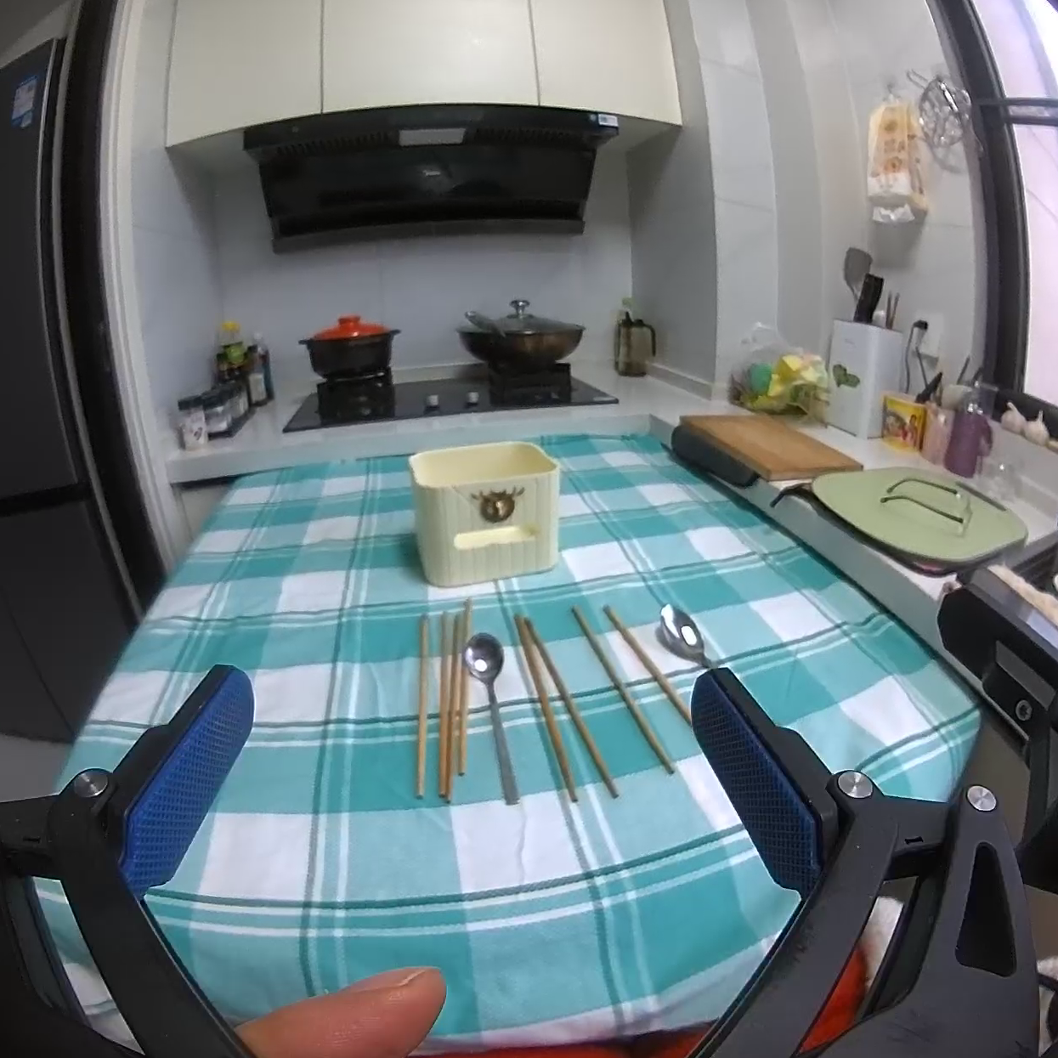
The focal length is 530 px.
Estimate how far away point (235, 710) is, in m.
0.101
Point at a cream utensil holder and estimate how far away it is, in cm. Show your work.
Pixel: (484, 501)
Endpoints: (416, 521), (557, 505)
Size in the image = √((557 − 416)² + (521 − 505)²) = 142 px
True size ≈ 15.9 cm
Depth = focal length × true size / size in the image = 530 × 15.9 / 142 = 59.3 cm
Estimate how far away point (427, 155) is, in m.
1.093
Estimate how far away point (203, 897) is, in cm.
24.4
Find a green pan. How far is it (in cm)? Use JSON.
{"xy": [919, 517], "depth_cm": 51.0}
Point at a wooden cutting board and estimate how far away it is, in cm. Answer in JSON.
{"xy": [768, 444], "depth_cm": 77.6}
